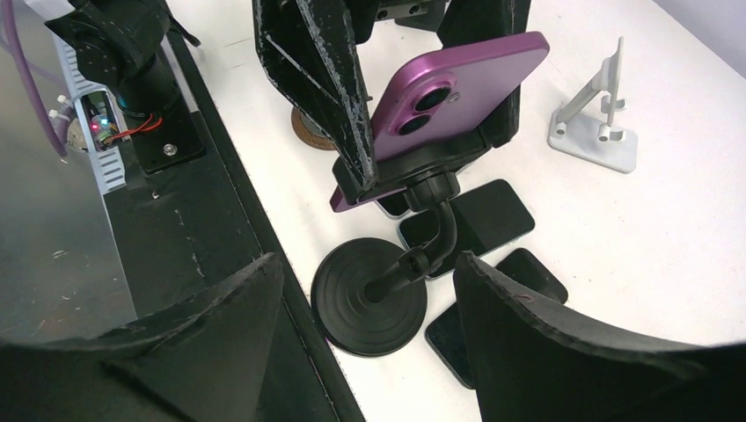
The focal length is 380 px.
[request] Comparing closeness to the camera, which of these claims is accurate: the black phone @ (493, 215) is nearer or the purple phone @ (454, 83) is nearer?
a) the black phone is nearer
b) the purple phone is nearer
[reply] b
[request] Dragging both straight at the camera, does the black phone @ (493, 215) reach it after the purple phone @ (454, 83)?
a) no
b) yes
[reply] b
